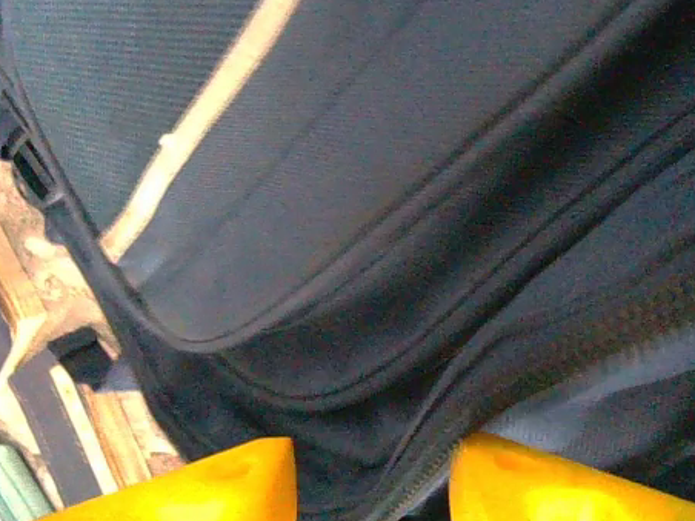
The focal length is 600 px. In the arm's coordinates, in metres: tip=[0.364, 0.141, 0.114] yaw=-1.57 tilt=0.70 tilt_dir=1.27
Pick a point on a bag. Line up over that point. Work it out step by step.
Bag: at (411, 159)
Going straight down, the gripper lands at: (478, 381)
Gap right in the picture ≈ -0.015 m
Gap up in the picture ≈ 0.043 m
Picture right, in the arm's axes = (cos(yaw), sin(yaw)) = (cos(-1.57), sin(-1.57)) = (0.001, -1.000)
Picture up, in the arm's axes = (-sin(yaw), cos(yaw)) = (1.000, 0.001)
Move = gap right × picture right + gap up × picture up = -0.015 × (0.001, -1.000) + 0.043 × (1.000, 0.001) = (0.043, 0.015) m
New position = tip + move = (0.364, 0.141) + (0.043, 0.015) = (0.407, 0.156) m
Length of the move = √(0.043² + 0.015²) = 0.046 m
Lined up to begin with (within 0.02 m)? 0.046 ≥ 0.02, so no
